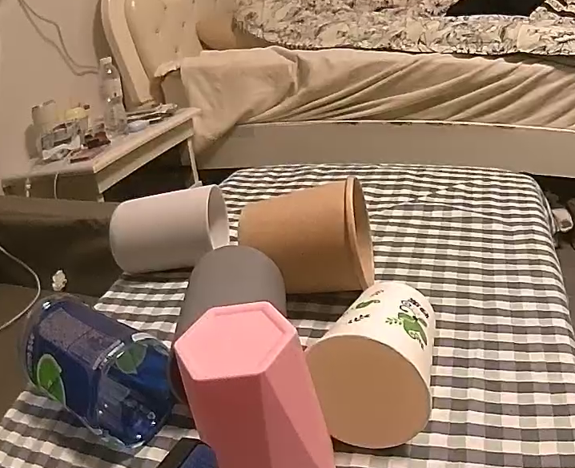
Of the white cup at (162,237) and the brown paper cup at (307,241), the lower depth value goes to the brown paper cup.
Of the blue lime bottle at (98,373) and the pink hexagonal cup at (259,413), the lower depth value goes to the pink hexagonal cup.
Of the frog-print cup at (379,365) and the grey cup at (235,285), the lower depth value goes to the frog-print cup.
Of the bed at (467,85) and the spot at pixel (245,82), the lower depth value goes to the bed at (467,85).
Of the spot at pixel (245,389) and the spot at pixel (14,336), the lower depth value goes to the spot at pixel (245,389).
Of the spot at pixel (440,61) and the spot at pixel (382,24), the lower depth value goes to the spot at pixel (440,61).
